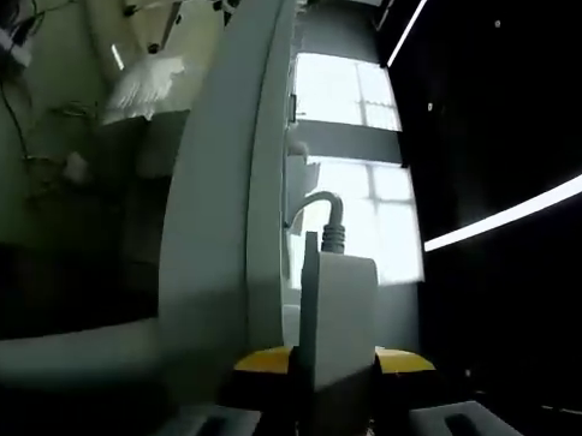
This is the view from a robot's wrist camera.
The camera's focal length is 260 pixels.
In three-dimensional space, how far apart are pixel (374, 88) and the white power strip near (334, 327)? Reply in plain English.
The segment joining pixel (374, 88) and the white power strip near (334, 327) has a length of 474.8 centimeters.
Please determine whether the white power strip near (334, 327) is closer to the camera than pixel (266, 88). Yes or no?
yes
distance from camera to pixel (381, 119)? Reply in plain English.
The distance from the camera to pixel (381, 119) is 373.6 centimeters.
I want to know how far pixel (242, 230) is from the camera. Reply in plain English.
Judging by eye, pixel (242, 230) is 18.4 centimeters from the camera.
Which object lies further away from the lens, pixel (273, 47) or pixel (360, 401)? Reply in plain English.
Ranking pixel (273, 47) and pixel (360, 401) by depth, the farther comes out as pixel (273, 47).
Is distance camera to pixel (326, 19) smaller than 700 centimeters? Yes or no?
yes
